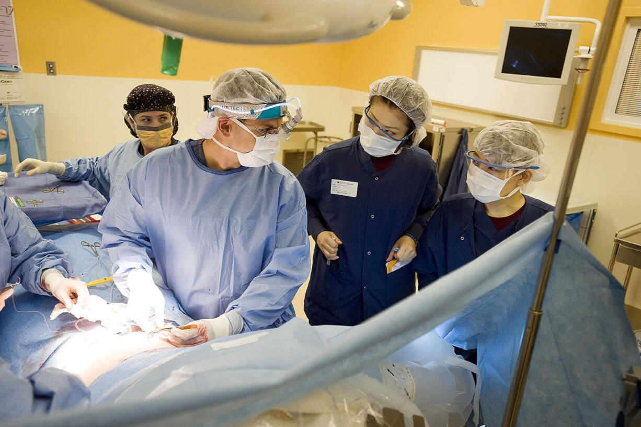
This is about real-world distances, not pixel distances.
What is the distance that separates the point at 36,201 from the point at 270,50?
3.15 meters

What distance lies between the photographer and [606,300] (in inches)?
33.8

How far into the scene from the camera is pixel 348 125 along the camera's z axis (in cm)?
538

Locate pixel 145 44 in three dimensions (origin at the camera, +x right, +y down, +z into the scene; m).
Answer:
(-1.68, -1.62, 4.27)

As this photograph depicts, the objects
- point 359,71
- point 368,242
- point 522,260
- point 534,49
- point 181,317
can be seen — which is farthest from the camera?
point 359,71

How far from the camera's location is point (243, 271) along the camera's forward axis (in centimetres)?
148

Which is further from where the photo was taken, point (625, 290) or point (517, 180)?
point (517, 180)

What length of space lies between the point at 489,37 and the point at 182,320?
336cm

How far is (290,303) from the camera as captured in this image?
5.06 ft

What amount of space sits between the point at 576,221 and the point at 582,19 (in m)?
1.27

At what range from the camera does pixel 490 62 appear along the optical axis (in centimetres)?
363

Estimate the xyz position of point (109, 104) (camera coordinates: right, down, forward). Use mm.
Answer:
(-2010, -1039, 4242)

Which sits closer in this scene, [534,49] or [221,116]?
[221,116]

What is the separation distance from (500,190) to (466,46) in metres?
2.67

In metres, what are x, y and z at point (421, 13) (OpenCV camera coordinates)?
(0.96, -1.89, 4.21)

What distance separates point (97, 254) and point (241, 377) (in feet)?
5.33

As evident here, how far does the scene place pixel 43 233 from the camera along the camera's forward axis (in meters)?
2.19

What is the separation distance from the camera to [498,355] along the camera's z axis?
39.5 inches

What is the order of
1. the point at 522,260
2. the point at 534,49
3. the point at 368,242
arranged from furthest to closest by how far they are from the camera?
1. the point at 534,49
2. the point at 368,242
3. the point at 522,260

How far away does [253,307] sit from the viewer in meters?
1.37

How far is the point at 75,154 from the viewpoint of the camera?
425 centimetres

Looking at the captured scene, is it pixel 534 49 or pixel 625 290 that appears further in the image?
pixel 534 49

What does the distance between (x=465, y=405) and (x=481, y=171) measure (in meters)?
0.87
